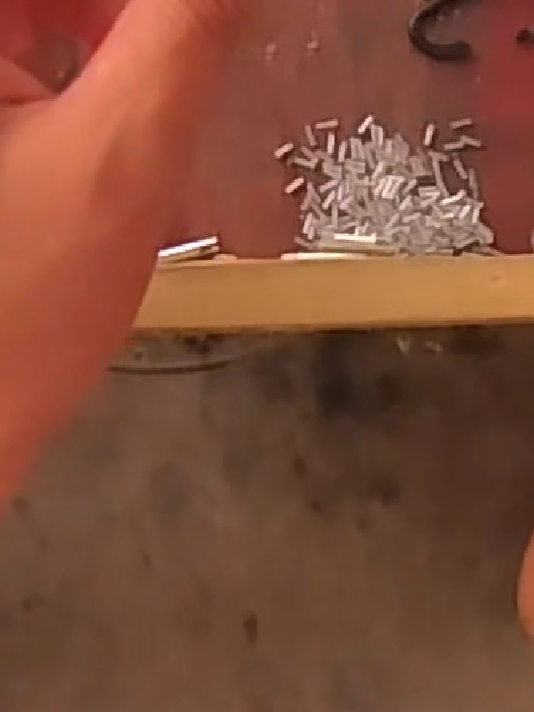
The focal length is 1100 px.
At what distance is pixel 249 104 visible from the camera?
308 mm

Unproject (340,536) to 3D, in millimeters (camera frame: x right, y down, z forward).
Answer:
(54, 129, 820)

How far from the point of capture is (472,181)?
1.006 ft

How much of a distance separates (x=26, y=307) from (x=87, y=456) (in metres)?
0.653

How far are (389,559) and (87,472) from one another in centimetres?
22.7

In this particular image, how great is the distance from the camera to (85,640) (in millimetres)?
830

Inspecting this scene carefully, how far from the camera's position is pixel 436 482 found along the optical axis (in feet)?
2.698

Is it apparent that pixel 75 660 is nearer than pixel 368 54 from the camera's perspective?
No

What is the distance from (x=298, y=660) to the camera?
826 millimetres

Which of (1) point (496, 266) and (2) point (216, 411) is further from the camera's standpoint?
(2) point (216, 411)

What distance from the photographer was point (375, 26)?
306mm

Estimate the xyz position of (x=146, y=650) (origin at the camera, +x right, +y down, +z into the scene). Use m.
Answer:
(-0.083, 0.207, 0.830)

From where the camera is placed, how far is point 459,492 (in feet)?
2.701

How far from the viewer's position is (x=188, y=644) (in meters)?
0.829

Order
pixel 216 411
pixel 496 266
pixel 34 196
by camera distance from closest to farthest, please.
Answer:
pixel 34 196, pixel 496 266, pixel 216 411

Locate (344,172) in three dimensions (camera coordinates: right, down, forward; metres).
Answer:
(0.022, -0.052, 0.306)

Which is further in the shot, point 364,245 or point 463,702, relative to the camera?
point 463,702

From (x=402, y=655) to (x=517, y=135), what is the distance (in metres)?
0.589

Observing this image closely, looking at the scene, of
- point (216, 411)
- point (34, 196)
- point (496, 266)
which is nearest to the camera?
point (34, 196)

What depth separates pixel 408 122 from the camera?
0.306 metres

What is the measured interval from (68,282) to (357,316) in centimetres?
12.4

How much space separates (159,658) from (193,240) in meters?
0.582

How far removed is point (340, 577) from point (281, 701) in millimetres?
95
